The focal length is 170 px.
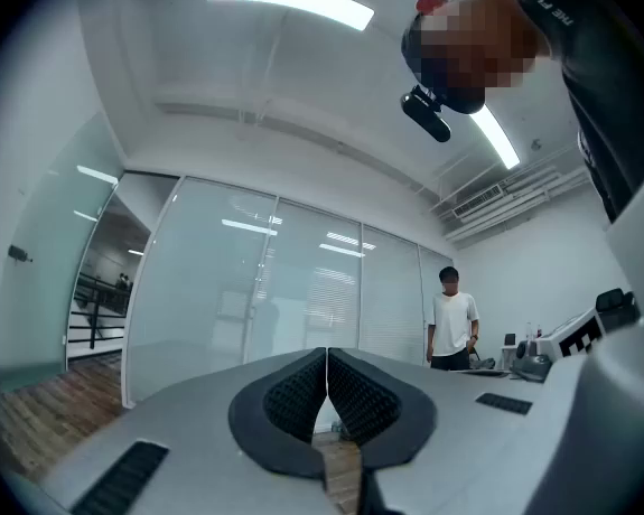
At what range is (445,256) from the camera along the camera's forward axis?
279.8cm

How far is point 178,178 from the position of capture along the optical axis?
1.51m

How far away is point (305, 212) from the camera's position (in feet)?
6.34

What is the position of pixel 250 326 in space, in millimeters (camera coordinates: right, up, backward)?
(-630, -598, -1350)

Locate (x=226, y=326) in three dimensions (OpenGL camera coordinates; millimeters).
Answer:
(-825, -588, -1287)

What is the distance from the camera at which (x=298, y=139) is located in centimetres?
231.1

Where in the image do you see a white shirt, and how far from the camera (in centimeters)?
[455,325], 134.9 centimeters

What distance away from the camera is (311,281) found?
169.7 cm

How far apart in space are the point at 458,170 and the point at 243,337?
3.83 m

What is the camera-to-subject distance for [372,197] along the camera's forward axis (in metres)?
2.47

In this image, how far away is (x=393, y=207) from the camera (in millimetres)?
2588

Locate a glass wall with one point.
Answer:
[246, 306]

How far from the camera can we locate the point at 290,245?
5.697 feet

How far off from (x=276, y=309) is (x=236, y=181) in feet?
4.76

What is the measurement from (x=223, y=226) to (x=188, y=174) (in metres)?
0.83

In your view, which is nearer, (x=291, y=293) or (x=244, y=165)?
(x=291, y=293)

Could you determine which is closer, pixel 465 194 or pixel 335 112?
pixel 335 112

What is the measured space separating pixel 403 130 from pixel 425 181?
106.3cm

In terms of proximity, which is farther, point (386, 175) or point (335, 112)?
point (386, 175)
